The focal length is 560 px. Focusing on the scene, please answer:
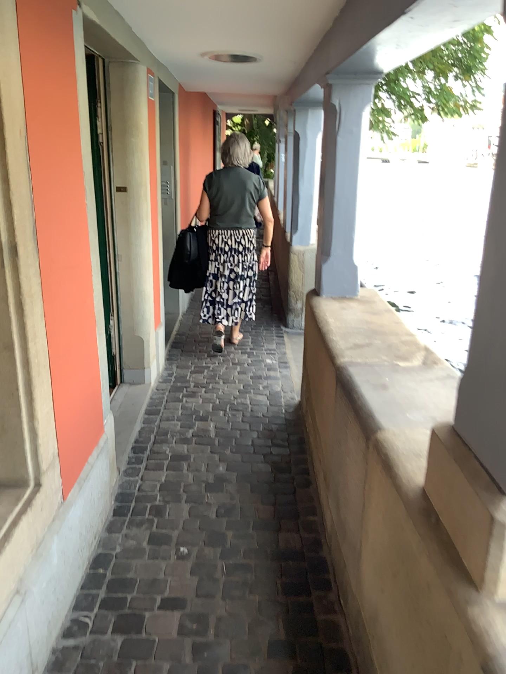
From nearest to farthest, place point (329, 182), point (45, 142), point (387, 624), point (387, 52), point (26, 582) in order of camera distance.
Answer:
point (387, 624) < point (26, 582) < point (45, 142) < point (387, 52) < point (329, 182)

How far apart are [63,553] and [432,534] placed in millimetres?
1194

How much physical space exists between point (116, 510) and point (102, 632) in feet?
2.14

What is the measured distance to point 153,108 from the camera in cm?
326

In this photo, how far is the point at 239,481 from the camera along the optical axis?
2656 mm

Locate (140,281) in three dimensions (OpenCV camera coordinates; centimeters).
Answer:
(-69, -29, 345)

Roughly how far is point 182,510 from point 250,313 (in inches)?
85.8

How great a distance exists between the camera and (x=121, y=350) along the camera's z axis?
3.52 m

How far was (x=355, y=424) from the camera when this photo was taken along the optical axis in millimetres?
1825

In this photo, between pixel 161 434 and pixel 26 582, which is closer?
pixel 26 582

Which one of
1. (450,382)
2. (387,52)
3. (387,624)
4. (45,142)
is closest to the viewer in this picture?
(387,624)

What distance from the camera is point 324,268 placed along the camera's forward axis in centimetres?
315

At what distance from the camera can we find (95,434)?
219cm

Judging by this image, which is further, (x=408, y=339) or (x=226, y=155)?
(x=226, y=155)

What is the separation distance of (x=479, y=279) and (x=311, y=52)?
2569 millimetres

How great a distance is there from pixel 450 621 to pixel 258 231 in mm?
3509

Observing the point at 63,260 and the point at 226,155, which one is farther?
the point at 226,155

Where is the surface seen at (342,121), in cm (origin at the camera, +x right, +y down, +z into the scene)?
(47, -107, 288)

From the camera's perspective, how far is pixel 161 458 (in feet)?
9.30

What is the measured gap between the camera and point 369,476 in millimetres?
1623

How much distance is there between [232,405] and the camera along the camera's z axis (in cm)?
346

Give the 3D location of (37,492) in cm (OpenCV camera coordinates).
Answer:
(-63, 48, 165)

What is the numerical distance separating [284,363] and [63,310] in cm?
252
